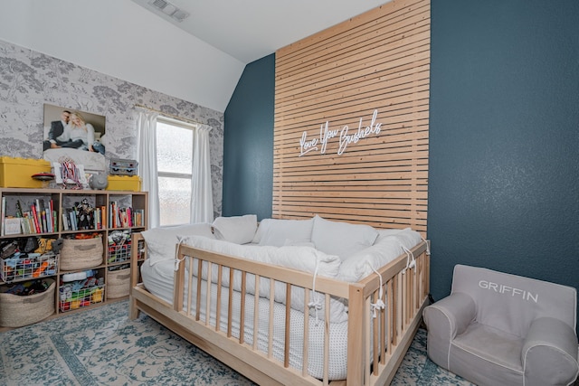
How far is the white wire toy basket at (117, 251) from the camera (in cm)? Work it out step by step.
Endpoints: (107, 252), (130, 252)
True size ≈ 24.5 cm
Size in pixels = 130 - 107 = 23 px
Focal length ≈ 270 px
Depth = focal length · true size / size in pixels = 270 · 24.5 / 23 = 287.6 cm
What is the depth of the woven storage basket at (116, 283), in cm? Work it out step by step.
Endpoints: (118, 269), (118, 298)
True size ≈ 30.3 cm
Size in pixels = 298 - 269 = 29 px
Depth = focal length · true size / size in pixels = 270 · 30.3 / 29 = 282.1 cm
